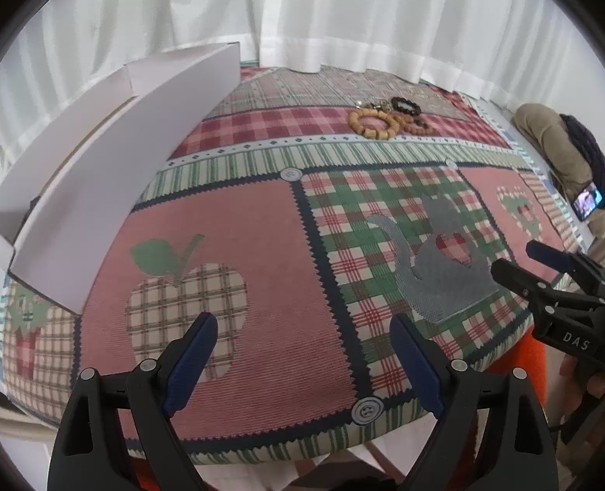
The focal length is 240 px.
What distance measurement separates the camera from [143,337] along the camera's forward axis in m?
0.150

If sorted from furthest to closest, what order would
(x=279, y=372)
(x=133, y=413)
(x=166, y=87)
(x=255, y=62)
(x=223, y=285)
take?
1. (x=255, y=62)
2. (x=166, y=87)
3. (x=223, y=285)
4. (x=279, y=372)
5. (x=133, y=413)

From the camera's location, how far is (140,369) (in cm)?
6.1

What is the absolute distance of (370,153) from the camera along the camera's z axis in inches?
11.25

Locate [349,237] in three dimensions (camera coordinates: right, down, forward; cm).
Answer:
(4.2, -0.7, 21.3)

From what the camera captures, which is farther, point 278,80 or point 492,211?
point 278,80

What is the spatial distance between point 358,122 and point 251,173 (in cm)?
18.3

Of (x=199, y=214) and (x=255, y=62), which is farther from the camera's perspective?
(x=255, y=62)

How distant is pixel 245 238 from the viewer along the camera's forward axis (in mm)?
205

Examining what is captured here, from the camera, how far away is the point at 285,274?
0.621 feet

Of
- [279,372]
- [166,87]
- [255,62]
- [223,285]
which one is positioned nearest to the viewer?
[279,372]

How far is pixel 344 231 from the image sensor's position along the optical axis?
21.6cm

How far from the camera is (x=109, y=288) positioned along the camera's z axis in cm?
16.8

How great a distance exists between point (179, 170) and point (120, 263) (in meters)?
0.129

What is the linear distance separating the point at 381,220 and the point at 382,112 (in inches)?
9.17

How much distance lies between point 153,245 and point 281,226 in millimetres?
124

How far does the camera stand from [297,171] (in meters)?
0.256

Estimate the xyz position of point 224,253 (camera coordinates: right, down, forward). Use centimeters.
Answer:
(-6.7, 0.6, 19.6)

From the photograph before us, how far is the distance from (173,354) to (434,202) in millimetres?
286

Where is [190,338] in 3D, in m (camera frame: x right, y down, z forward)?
(-0.046, 0.038, 0.085)

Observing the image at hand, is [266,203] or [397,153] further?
[397,153]

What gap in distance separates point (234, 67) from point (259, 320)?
437mm

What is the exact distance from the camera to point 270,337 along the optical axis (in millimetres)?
160
